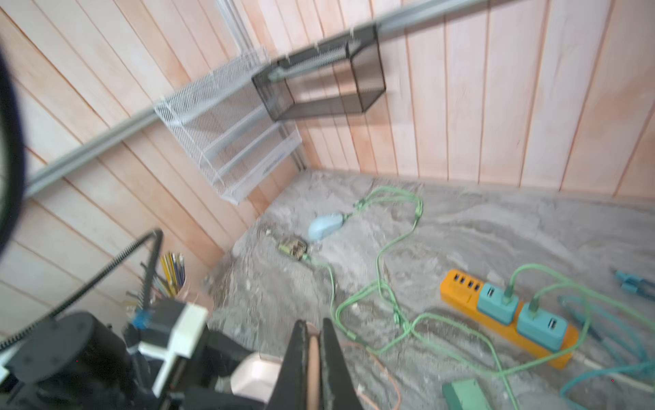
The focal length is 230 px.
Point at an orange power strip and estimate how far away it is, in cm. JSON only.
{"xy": [460, 295], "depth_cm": 38.3}
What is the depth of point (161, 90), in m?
0.613
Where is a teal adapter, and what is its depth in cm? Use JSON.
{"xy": [492, 306], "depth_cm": 32.8}
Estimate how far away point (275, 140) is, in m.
0.817
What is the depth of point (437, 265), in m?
0.465
